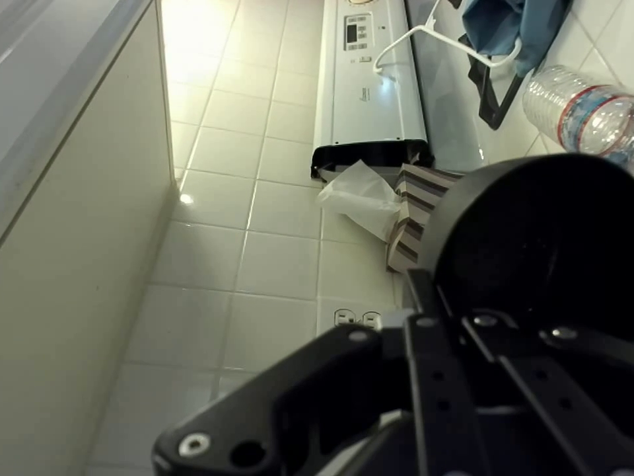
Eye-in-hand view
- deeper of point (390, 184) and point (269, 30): Point (269, 30)
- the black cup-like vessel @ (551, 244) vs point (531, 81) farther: Point (531, 81)
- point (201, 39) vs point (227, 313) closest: Point (227, 313)
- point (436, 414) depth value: 8.4 centimetres
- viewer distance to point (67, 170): 37.1 centimetres
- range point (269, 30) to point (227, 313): 75.4 centimetres
